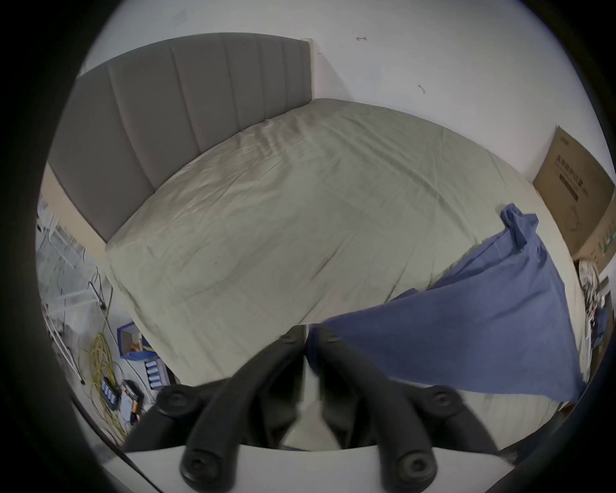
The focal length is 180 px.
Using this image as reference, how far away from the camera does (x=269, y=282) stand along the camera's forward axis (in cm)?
18.1

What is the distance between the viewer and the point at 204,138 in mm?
372

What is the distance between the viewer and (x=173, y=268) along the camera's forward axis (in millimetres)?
189

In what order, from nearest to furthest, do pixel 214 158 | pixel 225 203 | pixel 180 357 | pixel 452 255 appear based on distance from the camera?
pixel 180 357
pixel 452 255
pixel 225 203
pixel 214 158

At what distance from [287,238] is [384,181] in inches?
7.70

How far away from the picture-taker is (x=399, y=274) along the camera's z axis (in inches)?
7.19

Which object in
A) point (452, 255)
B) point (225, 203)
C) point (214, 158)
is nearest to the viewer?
point (452, 255)

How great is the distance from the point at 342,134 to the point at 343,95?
0.658 metres

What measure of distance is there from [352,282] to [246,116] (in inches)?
23.19

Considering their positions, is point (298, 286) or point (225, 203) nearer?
point (298, 286)

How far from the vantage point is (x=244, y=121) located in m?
0.469

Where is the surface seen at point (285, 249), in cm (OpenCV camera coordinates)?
(-2.6, 0.3, 20.3)

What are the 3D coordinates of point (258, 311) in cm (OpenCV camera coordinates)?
(-4.8, 6.1, 16.3)

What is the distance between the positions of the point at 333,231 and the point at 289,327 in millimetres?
120

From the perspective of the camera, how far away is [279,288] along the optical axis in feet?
0.580

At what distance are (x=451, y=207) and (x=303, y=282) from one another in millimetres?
285

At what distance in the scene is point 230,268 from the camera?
190 millimetres

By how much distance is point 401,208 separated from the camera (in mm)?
243

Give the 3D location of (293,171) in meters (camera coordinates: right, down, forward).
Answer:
(-0.027, -0.131, 0.297)

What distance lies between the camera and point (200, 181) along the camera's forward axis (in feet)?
0.979

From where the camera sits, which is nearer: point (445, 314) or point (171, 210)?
point (445, 314)

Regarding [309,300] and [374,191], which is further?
[374,191]

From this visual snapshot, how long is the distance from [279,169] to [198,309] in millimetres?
256
